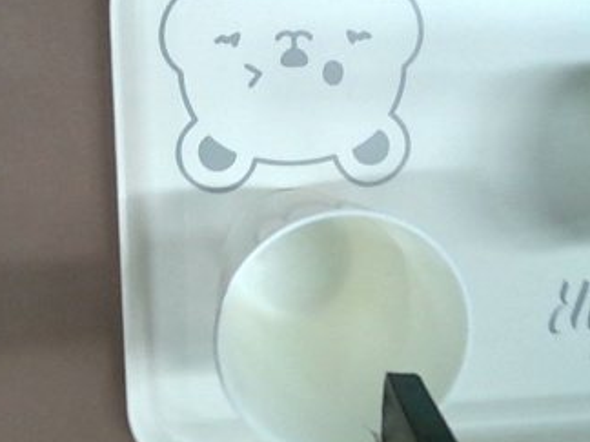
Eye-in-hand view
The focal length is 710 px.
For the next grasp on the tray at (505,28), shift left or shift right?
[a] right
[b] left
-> [a] right
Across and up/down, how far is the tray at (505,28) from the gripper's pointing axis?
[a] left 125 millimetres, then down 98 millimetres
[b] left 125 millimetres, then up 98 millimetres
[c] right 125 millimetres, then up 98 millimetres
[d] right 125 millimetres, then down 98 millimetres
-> [c] right 125 millimetres, then up 98 millimetres
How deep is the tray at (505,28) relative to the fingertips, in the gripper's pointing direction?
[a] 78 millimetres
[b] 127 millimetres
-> [b] 127 millimetres
